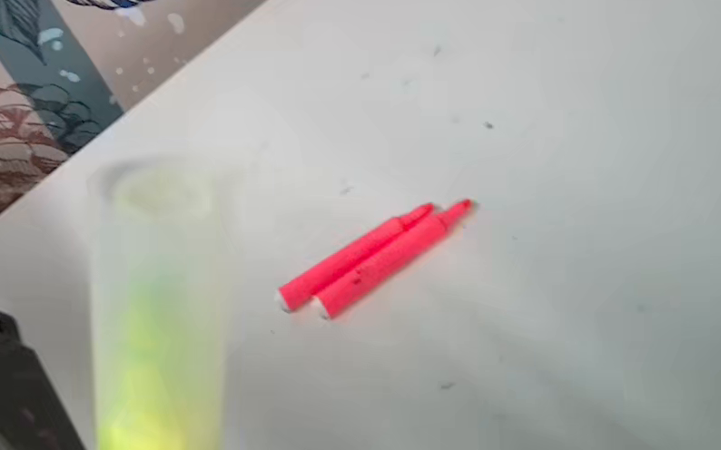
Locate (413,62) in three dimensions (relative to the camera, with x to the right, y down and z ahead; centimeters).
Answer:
(4.0, -13.3, 56.1)

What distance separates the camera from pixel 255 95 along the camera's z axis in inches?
23.27

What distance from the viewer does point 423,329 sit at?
413 mm

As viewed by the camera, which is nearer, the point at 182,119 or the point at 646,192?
the point at 646,192

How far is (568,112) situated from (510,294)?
14.4 cm

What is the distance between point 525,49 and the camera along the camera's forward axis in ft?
1.766

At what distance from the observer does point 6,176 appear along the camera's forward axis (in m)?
0.636

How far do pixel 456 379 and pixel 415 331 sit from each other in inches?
1.40

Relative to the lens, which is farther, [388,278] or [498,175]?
[498,175]

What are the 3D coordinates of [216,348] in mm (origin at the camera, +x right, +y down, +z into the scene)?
(-16, 13, 67)

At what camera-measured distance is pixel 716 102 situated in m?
0.467

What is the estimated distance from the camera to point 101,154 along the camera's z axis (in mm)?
600

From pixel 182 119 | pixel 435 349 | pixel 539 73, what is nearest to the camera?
pixel 435 349

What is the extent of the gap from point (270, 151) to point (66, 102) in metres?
0.287

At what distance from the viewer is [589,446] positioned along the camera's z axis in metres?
0.361

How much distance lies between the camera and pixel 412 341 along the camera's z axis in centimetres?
41.0

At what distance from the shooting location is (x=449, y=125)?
0.508 metres

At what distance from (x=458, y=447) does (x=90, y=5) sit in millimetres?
537

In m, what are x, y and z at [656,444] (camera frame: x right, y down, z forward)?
(0.126, 0.092, 0.357)

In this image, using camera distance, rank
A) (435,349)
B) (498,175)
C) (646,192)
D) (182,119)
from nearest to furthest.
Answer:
(435,349) → (646,192) → (498,175) → (182,119)

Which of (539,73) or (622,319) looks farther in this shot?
(539,73)

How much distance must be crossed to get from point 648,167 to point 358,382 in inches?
8.48

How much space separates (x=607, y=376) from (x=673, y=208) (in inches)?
4.30
